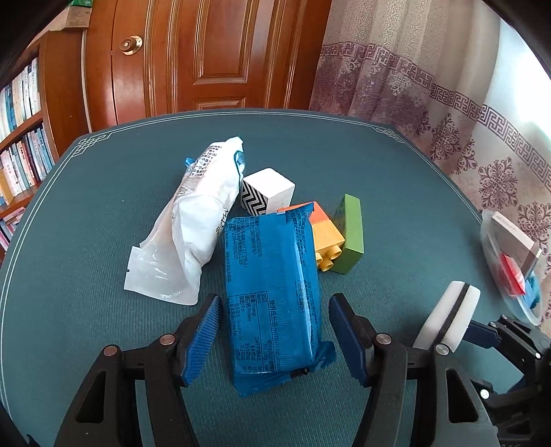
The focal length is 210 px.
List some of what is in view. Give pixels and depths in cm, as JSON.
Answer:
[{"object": "white plastic pouch", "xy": [192, 227], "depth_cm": 10.9}, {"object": "round table", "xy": [103, 193], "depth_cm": 17.0}, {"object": "blue snack packet", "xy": [271, 285], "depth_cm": 10.2}, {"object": "green studded brick", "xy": [351, 237], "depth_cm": 13.8}]

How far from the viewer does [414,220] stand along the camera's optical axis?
215mm

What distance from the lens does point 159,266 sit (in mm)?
106

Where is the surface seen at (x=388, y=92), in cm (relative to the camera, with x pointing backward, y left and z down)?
(-37.5, -27.7, -37.1)

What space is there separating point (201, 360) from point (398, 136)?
0.591 m

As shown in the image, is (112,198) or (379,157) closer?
(112,198)

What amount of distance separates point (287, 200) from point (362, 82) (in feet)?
1.414

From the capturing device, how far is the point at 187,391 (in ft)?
0.291

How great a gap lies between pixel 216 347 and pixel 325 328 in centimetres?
6.9

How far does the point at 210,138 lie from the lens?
0.257 meters

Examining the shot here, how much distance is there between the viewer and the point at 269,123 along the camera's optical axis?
1.021 feet

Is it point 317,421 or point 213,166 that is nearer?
point 317,421

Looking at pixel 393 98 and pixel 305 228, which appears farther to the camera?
pixel 393 98

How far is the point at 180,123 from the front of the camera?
28.4 cm

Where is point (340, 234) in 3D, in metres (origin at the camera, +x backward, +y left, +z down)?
(-0.136, -0.041, -0.005)

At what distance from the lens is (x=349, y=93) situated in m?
0.410

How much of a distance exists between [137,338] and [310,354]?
102 millimetres

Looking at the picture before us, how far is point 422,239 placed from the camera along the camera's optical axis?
0.647 feet
